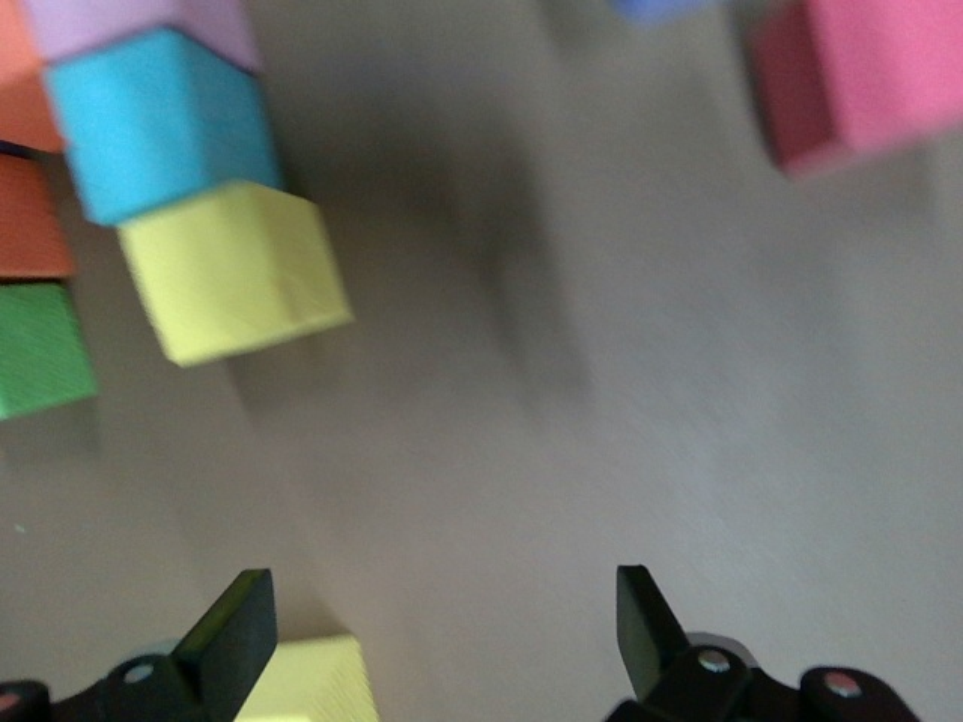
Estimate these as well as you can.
Measured left/right from the fingertips, the deep pink block at pixel (861, 75) sits 136 mm to the right.
My fingers reach the red block at pixel (35, 251) once I move 211 mm to the left, 100 mm up and 136 mm forward.
The forward distance from the fingertips along the gripper's pointing direction to the deep pink block at pixel (861, 75) is 44 mm.
